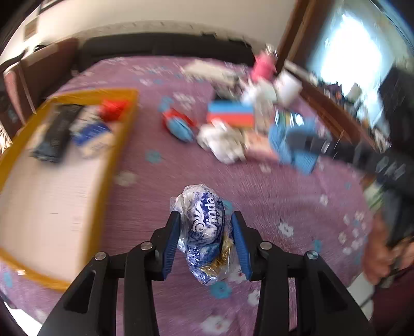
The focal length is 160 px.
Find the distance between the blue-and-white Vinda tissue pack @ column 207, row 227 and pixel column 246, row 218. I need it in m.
0.090 metres.
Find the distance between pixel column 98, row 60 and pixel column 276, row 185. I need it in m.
1.740 metres.
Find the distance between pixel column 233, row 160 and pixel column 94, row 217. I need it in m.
0.196 metres.
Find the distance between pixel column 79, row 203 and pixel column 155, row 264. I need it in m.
0.143 metres.
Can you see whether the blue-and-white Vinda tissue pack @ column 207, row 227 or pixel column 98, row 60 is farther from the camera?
Pixel column 98, row 60.
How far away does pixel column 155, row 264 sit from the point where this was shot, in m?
0.067 metres.
